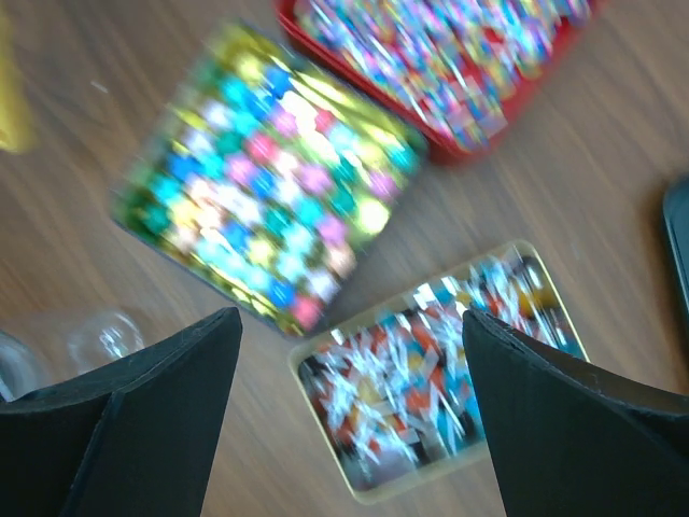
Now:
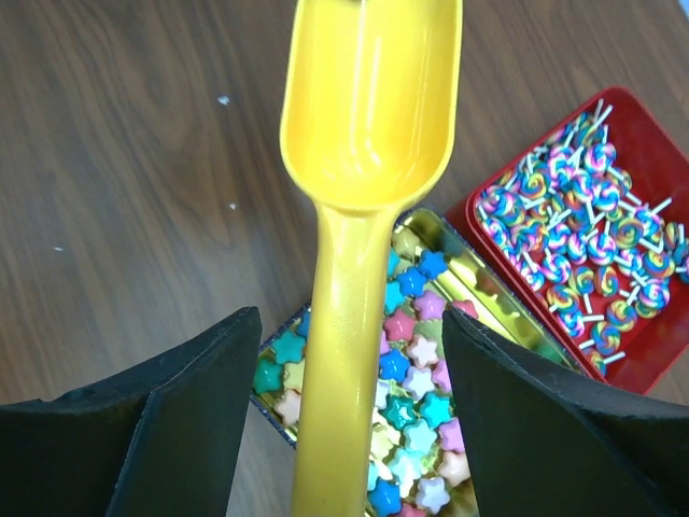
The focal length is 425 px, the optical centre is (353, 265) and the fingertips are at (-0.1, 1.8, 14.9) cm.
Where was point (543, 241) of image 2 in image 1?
[391, 23]
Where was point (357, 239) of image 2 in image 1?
out of view
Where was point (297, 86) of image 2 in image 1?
out of view
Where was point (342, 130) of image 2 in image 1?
out of view
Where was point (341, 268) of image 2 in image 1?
out of view
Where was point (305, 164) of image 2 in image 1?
out of view
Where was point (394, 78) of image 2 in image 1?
out of view
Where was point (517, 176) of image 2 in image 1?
out of view
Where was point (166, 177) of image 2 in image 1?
[36, 76]
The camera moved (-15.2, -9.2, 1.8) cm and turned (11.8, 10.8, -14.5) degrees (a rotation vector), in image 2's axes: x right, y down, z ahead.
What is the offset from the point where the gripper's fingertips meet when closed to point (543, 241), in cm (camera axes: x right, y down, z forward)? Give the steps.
In image 1: (391, 23)
Lens distortion: small
Corrected for the turn = (391, 23) rotated by (-11.8, -10.8, 14.5) degrees = (355, 135)
Shift in x = 355 - 543 = -188 px
Pixels from centre = 355 - 353 = 2 px
Depth = (focal length * move right - pixels from centre * move ahead) / shift = (425 * (-15.2) - 2 * 1.8) / (-188) = (-6460 - 3.6) / (-188) = -6463.6 / (-188) = 34.4 cm
Right of the camera = (x - centre x) * depth / focal length = (543 - 353) * 34.4 / 425 = 15.4 cm
Down from the camera = (y - centre y) * depth / focal length = (241 - 265) * 34.4 / 425 = -1.9 cm
Offset = (right, down, depth) - fingertips = (15.4, -1.9, 34.4) - (-0.1, 1.8, 14.9) = (15.5, -3.7, 19.5) cm
Between the fingers? no
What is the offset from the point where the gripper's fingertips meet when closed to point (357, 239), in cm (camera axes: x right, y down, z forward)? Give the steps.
In image 1: out of view, so can't triangulate
Estimated depth: about 13.1 cm
Right of the camera = (x - centre x) * depth / focal length = (357 - 353) * 13.1 / 425 = 0.1 cm
Down from the camera = (y - centre y) * depth / focal length = (239 - 265) * 13.1 / 425 = -0.8 cm
Offset = (right, down, depth) - fingertips = (0.1, -0.8, 13.1) - (-0.1, 1.8, 14.9) = (0.2, -2.6, -1.8) cm
Between the fingers? no
